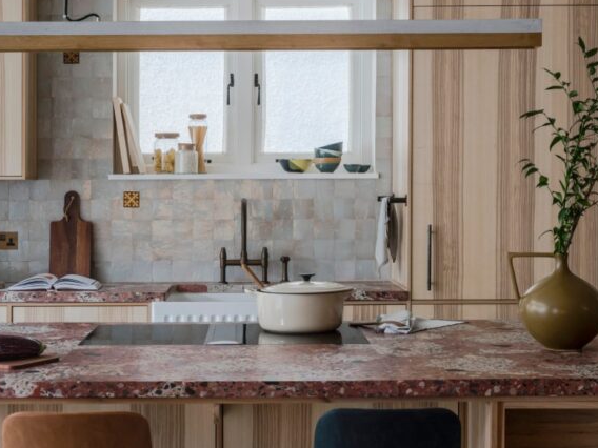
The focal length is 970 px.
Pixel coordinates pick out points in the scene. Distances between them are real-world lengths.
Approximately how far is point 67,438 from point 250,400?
45 centimetres

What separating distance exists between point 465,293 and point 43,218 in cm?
218

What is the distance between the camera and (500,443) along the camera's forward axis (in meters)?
2.47

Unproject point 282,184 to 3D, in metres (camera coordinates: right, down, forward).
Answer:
(-0.09, -0.20, 5.00)

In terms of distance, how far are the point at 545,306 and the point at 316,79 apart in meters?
2.68

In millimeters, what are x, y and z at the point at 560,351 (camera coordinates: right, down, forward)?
(729, 356, 2738)

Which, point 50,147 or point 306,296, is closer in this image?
point 306,296

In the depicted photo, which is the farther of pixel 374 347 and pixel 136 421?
pixel 374 347

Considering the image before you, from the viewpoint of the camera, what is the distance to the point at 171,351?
2695mm

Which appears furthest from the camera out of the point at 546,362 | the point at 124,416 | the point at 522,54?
the point at 522,54

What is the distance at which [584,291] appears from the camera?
2693 millimetres

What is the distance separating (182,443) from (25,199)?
2.65 meters

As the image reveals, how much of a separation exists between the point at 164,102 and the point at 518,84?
6.03ft

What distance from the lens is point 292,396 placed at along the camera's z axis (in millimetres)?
2322

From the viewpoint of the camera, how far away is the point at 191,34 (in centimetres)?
264

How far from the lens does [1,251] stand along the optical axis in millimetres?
4963

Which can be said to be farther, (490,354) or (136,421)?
(490,354)

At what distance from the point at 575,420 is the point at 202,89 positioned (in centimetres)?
297

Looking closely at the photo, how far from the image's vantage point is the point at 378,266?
496 centimetres

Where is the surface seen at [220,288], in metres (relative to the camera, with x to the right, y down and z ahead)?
(-0.39, 0.32, 4.79)

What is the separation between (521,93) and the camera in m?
4.45

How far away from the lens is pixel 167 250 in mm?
4995

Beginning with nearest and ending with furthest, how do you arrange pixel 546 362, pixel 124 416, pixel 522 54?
1. pixel 124 416
2. pixel 546 362
3. pixel 522 54
